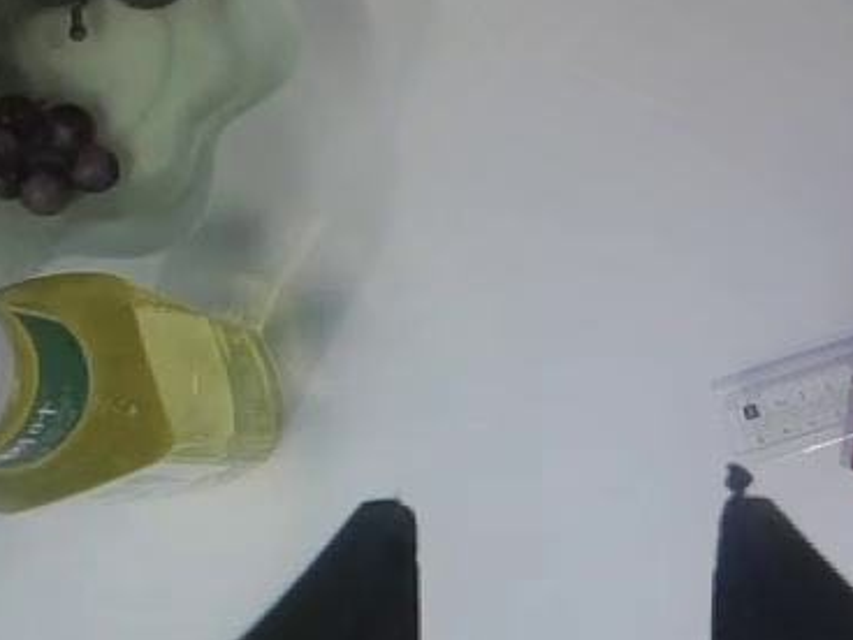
Query: Compute the distance along the gripper's forward axis from the finger tips to the bottle at <56, 388>. [metres]
Result: 0.150 m in the pointing direction.
Query: what sideways move puts the gripper in line with the bottle at <56, 388> in metres?
Result: 0.122 m left or so.
